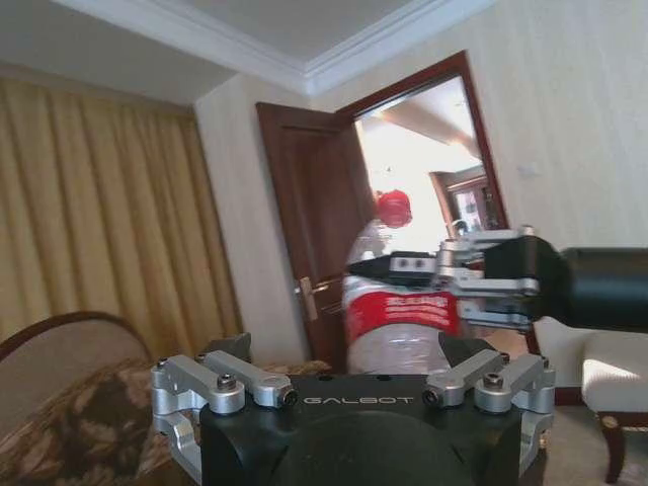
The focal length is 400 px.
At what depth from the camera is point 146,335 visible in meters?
2.31

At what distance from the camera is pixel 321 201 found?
7.745 feet

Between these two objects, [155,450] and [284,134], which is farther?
[284,134]

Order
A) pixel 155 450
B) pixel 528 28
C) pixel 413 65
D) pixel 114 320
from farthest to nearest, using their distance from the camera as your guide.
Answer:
pixel 413 65
pixel 528 28
pixel 114 320
pixel 155 450

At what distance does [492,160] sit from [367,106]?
0.90m

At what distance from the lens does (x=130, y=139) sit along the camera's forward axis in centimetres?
252.7

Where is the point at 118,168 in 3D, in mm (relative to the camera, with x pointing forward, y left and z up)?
(2423, 1257, 483)

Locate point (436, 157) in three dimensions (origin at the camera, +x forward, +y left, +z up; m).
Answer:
(2.721, -0.765, 0.617)

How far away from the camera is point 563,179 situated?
200.6 centimetres

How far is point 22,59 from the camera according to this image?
5.968 feet

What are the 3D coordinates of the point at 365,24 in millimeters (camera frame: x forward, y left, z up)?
(2458, -248, 1382)

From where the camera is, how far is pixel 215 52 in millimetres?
2134

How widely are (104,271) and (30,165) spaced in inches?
25.69

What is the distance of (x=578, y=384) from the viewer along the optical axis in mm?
2063

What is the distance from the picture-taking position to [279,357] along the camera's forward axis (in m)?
2.27

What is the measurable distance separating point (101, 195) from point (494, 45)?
2.35m

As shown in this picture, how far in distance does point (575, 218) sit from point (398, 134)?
1223 millimetres

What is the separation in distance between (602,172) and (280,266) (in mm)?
1683

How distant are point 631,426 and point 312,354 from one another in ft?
4.46

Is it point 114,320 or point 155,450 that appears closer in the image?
point 155,450

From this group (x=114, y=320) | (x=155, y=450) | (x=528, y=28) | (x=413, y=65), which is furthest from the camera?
(x=413, y=65)

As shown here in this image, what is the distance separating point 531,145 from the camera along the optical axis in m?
2.08
